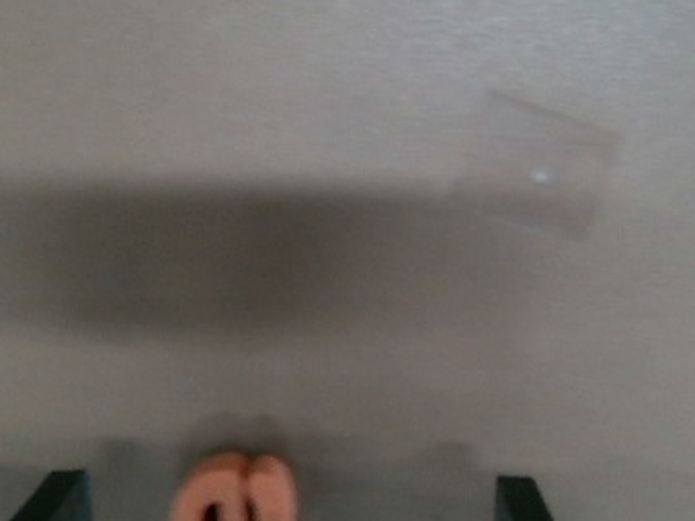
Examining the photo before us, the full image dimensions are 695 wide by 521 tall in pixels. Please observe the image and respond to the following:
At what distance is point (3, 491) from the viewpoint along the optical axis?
0.183 m

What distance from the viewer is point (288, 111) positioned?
16.4cm

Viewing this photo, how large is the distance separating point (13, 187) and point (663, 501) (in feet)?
0.515

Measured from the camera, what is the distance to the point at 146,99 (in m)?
0.165

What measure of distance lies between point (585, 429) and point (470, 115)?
7.2 centimetres

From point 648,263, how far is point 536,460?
0.049m

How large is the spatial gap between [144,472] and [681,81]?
143 mm

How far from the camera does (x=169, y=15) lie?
0.529ft

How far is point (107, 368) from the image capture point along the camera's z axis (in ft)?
0.578

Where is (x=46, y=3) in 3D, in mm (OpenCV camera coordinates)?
(-63, -54, 162)

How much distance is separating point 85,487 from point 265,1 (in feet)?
0.333

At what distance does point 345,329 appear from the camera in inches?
6.78

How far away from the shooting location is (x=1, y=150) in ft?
0.552

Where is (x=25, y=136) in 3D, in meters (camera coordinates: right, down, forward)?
(-0.068, -0.026, 0.167)

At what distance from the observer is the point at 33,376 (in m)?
0.177

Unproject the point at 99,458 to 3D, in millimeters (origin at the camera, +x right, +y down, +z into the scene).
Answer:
(-55, 44, 180)

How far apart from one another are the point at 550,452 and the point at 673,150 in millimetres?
70

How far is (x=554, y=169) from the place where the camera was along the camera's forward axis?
164mm
